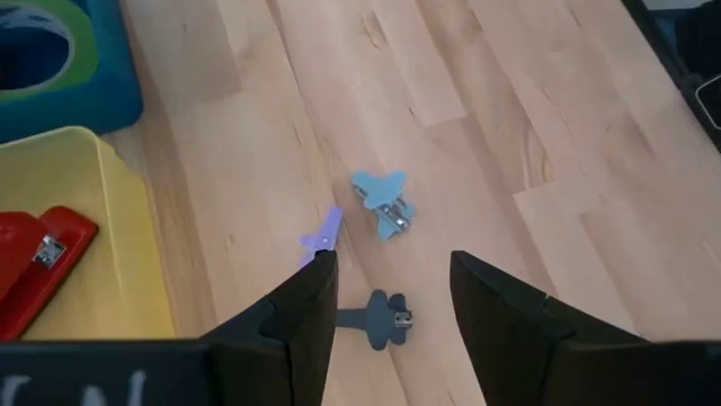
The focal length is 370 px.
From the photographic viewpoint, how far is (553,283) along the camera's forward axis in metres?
0.283

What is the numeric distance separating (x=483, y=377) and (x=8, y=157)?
0.306 metres

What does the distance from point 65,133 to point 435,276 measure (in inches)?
10.64

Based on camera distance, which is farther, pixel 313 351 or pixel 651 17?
pixel 651 17

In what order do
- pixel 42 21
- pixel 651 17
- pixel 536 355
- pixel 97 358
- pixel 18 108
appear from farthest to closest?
pixel 651 17 > pixel 42 21 > pixel 18 108 > pixel 536 355 > pixel 97 358

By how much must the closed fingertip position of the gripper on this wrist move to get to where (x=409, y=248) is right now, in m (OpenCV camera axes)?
(0.026, 0.014, 0.177)

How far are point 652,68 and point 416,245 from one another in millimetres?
286

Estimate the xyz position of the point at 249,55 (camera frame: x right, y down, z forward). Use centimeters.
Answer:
(-10.3, -13.6, 32.7)

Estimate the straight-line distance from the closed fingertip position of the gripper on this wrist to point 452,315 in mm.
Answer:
185

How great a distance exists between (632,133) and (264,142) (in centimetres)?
32.3

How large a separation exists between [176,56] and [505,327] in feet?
1.169

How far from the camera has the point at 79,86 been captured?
0.238 meters

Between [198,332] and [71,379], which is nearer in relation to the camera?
[71,379]

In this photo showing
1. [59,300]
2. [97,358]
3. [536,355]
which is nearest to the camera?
[97,358]

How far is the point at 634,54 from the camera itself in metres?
0.343

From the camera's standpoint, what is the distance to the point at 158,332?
24.0 centimetres

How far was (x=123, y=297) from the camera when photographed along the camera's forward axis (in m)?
0.209

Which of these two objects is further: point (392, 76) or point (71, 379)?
point (392, 76)

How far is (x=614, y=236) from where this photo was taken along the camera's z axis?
0.967 ft

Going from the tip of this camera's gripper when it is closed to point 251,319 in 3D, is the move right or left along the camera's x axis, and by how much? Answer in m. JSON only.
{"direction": "left", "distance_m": 0.030}

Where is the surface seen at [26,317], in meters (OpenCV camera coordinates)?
(-0.233, 0.076, 0.249)

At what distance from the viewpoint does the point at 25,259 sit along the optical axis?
23.5 centimetres

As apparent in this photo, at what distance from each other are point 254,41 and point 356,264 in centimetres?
22.3

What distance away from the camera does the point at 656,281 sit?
0.286m

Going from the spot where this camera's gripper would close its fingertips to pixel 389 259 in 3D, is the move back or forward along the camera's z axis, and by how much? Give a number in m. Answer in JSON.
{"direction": "forward", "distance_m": 0.174}

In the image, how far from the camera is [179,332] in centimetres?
26.4

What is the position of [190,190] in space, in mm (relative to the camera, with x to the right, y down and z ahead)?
(-139, -13, 292)
